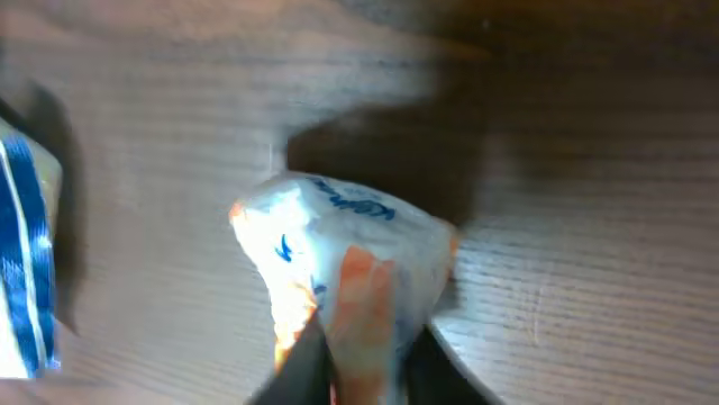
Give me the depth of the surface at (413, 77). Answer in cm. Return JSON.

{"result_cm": 8.2}

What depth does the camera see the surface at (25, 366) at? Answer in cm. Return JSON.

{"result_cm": 16.2}

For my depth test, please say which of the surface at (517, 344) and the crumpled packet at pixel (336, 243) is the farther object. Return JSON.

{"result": "surface at (517, 344)"}

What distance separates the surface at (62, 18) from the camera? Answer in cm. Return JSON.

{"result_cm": 9.8}

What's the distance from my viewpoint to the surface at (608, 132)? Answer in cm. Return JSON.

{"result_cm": 7.8}

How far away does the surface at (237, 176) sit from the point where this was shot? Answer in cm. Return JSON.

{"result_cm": 10.9}

